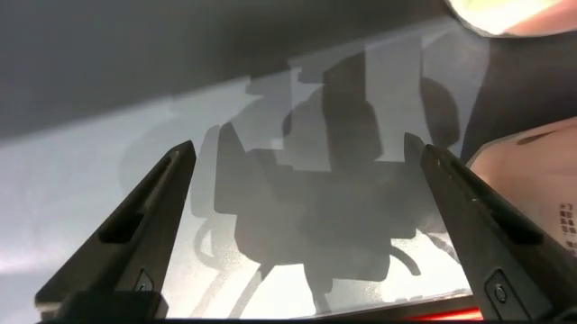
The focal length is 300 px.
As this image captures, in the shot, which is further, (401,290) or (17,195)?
(17,195)

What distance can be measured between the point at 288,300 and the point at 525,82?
6.28 inches

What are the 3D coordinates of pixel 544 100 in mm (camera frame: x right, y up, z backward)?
(124, 33, -143)

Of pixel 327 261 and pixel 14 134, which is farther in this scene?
pixel 14 134

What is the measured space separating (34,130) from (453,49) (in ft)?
0.79

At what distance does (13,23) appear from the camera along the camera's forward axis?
18.0cm

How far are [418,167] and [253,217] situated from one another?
0.287 feet

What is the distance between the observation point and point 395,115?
14.9 centimetres

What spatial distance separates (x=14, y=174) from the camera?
0.576ft

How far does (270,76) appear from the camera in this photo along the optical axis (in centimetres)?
15.8

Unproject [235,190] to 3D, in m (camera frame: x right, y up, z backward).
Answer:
(-0.028, -0.012, -0.157)

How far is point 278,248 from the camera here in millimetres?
152

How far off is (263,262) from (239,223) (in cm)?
2.4

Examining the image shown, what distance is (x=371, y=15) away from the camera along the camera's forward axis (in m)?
0.15

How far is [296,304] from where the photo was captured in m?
0.15

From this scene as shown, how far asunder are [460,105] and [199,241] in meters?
0.15

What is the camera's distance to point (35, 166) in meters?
0.17

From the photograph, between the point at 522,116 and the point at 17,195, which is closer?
the point at 522,116

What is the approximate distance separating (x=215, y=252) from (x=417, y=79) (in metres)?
0.14

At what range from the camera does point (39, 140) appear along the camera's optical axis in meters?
0.17

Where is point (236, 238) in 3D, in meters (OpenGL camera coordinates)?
(-0.028, -0.038, -0.155)
